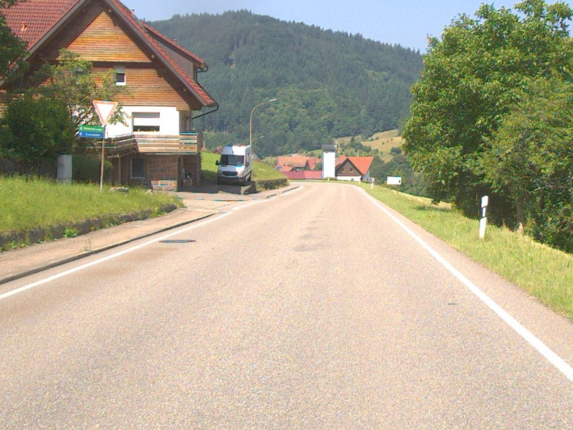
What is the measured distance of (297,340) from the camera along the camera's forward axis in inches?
311

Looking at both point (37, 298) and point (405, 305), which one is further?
point (37, 298)

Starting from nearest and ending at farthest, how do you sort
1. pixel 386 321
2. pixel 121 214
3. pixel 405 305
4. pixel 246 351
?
pixel 246 351 → pixel 386 321 → pixel 405 305 → pixel 121 214

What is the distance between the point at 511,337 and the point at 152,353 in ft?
10.7

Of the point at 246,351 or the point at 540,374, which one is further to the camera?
the point at 246,351

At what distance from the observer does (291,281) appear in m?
12.2

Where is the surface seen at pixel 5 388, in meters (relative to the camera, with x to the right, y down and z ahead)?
(-1.97, 1.16, 6.29)

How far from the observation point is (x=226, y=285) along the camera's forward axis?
11.8 metres

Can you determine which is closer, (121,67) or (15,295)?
(15,295)

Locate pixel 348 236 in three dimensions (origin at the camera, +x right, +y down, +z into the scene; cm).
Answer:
(148, 49, 2042)

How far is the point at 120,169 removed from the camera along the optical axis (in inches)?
1954

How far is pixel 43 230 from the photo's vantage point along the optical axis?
18.4 metres

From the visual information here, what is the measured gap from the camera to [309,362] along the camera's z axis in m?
6.97

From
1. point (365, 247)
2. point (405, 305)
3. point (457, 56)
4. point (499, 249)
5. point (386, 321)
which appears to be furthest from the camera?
point (457, 56)

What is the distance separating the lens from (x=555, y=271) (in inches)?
505

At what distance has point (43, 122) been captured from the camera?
35.8 m

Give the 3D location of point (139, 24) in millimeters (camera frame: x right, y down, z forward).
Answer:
(-9106, -11272, 53723)

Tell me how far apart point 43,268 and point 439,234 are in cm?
1051

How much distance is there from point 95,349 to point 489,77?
26337 mm

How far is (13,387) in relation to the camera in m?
6.34

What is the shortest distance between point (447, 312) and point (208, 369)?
3.51 metres

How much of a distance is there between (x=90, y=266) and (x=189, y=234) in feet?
24.4

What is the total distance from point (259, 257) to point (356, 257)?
5.75ft
